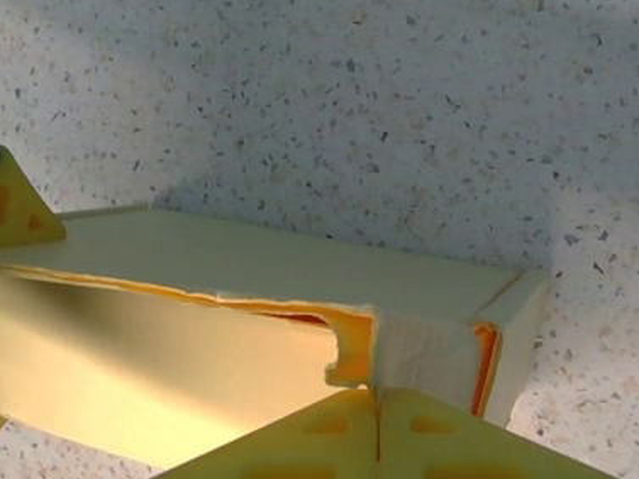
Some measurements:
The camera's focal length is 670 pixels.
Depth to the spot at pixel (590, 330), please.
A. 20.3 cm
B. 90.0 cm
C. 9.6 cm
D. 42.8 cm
A.
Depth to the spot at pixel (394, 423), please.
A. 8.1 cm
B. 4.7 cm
A.
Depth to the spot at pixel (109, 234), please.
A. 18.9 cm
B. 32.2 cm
A.
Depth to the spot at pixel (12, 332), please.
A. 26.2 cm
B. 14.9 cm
B.
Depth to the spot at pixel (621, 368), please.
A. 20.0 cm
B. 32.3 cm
A.
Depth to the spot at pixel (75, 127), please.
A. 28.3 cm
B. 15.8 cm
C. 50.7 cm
A.
